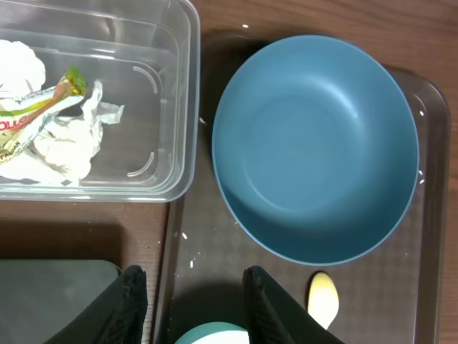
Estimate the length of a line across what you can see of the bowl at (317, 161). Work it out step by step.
True size: about 20.1 cm
Edges: (315, 35), (315, 265)
Apparent size = 265 - 35 = 230 px
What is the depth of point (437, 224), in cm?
34.5
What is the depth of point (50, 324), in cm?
26.4
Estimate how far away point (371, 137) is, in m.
0.316
